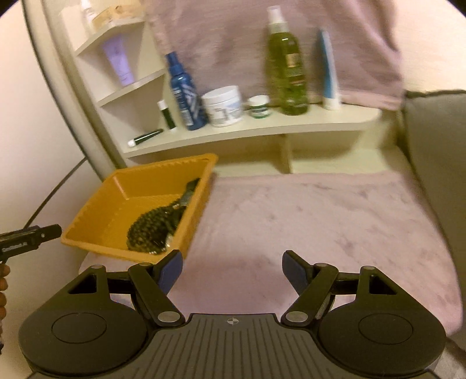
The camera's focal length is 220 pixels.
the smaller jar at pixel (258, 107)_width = 31 mm.
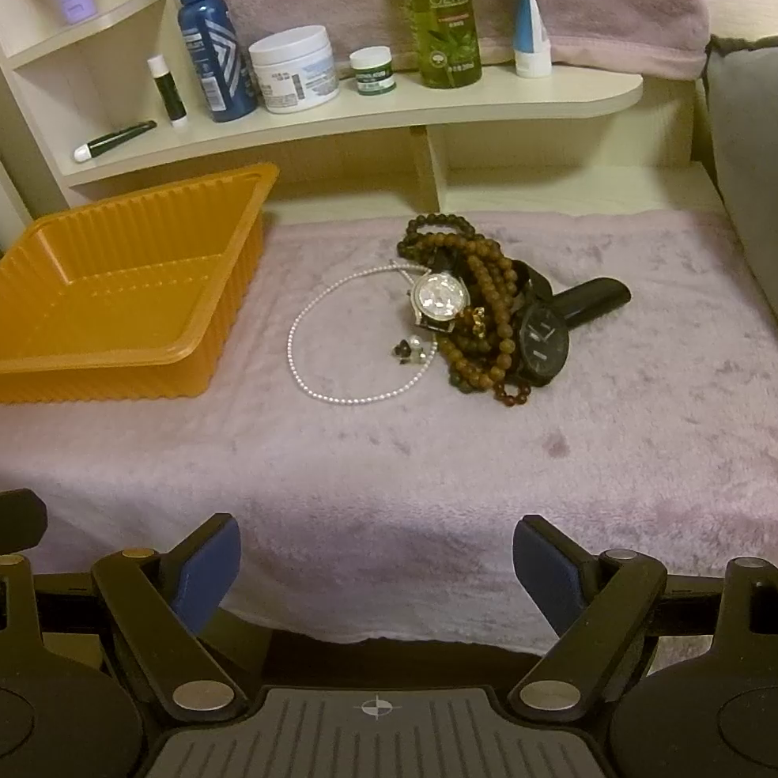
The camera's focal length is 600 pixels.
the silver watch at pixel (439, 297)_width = 33 mm.
